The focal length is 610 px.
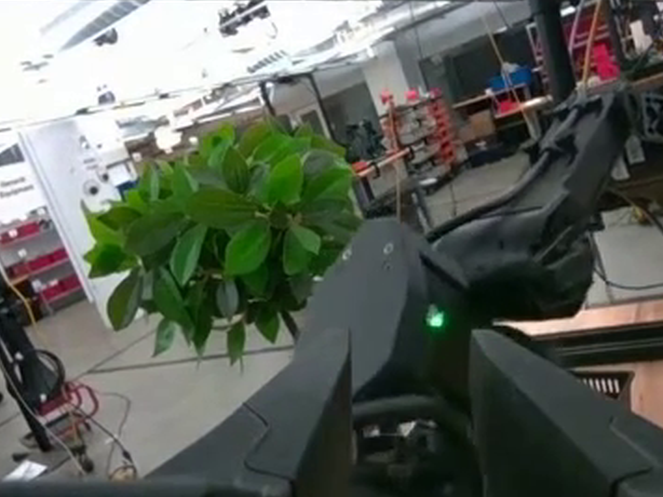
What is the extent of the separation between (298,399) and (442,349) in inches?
7.13

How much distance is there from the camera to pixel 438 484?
0.844 feet

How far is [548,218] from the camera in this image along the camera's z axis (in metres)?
0.318

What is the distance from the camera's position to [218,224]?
0.412 metres

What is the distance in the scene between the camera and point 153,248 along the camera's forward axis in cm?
43.4

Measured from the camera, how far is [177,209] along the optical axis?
0.421 m

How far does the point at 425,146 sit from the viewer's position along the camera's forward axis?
5.544 metres

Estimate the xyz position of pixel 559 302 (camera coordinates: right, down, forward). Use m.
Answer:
(0.112, 0.026, 0.290)

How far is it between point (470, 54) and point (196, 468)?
230.48 inches

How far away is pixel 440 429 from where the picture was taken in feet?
0.791

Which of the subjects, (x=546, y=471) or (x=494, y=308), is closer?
(x=546, y=471)

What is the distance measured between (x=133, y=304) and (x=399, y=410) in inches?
11.27

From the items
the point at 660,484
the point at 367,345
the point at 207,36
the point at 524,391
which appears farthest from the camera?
the point at 207,36

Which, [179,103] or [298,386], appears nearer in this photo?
[298,386]

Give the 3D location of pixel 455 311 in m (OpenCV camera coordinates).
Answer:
(0.057, 0.029, 0.275)

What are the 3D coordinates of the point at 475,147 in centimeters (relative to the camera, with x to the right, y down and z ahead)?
(133.7, -92.7, 552.7)

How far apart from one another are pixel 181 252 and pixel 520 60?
5.638 meters

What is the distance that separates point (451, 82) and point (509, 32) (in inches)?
27.04

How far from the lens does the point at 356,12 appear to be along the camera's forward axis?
5504 mm

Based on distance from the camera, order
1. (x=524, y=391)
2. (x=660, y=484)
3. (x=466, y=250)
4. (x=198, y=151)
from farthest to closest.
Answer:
(x=198, y=151)
(x=466, y=250)
(x=524, y=391)
(x=660, y=484)

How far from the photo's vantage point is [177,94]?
5.576m

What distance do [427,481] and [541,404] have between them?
0.200 m
